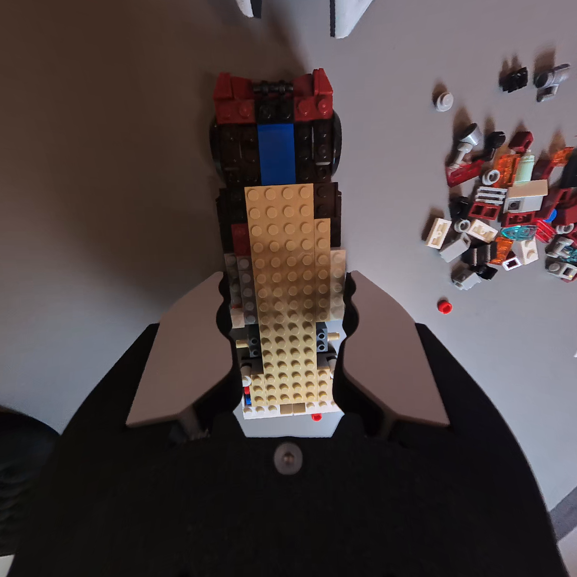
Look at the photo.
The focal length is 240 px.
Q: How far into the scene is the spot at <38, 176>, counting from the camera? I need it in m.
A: Looks like 0.12 m.
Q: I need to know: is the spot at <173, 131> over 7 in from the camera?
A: No
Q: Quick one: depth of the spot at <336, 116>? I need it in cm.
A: Maybe 10 cm.
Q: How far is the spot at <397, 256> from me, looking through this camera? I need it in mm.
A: It's roughly 146 mm from the lens.
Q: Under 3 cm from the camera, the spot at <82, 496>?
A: No
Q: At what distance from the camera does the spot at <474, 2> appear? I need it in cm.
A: Depth: 11 cm.
